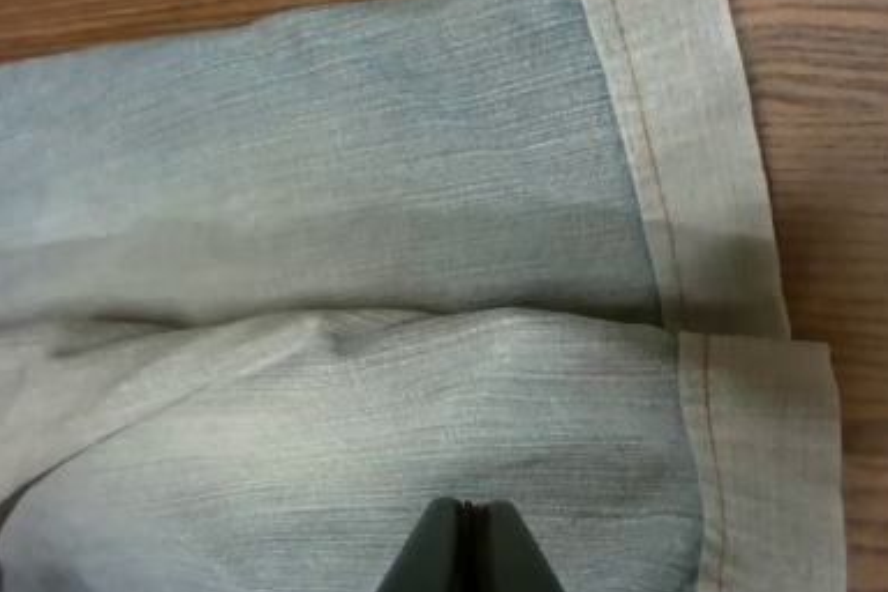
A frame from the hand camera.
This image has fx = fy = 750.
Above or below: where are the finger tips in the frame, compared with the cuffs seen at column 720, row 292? Below
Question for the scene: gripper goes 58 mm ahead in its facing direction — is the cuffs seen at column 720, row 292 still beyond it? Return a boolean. True
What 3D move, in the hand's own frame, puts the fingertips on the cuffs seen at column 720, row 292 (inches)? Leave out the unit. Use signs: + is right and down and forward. [+2.7, +0.9, +4.6]
